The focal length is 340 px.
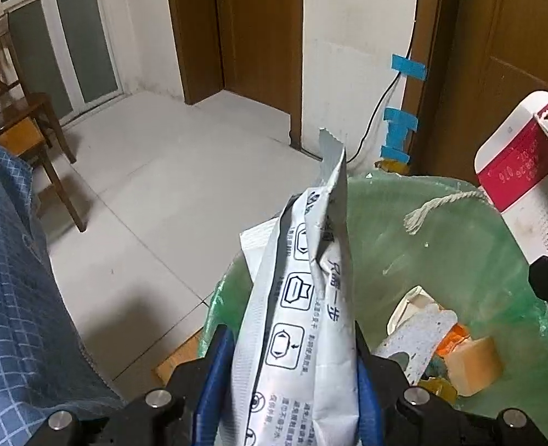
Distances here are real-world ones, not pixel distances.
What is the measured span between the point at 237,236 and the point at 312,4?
3.077 ft

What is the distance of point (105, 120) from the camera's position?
6.640ft

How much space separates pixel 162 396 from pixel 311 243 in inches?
2.44

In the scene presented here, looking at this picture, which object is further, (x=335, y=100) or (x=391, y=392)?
(x=335, y=100)

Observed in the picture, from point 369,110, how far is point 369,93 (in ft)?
0.231

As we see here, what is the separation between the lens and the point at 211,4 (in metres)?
1.683

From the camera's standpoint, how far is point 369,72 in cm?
111.7

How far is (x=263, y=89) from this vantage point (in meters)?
1.904

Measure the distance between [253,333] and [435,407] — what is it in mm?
55

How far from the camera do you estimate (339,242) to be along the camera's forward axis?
0.350ft

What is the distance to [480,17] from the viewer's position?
863 mm

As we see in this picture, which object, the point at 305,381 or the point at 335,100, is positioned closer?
the point at 305,381

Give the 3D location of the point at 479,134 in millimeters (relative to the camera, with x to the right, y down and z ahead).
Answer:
(810, -373, 1145)

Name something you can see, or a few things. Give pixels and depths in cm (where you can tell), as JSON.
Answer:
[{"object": "silver-grey printed pouch", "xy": [294, 356], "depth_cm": 8.9}, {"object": "green-lined trash bin", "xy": [466, 241]}, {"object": "yellow sponge-like block", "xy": [477, 364], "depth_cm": 25.4}]

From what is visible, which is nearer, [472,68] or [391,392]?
[391,392]

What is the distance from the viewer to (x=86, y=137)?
1.887 m

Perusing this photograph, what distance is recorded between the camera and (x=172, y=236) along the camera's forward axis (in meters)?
1.281

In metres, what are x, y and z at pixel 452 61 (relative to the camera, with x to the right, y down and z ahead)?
(0.659, -0.631, 1.050)
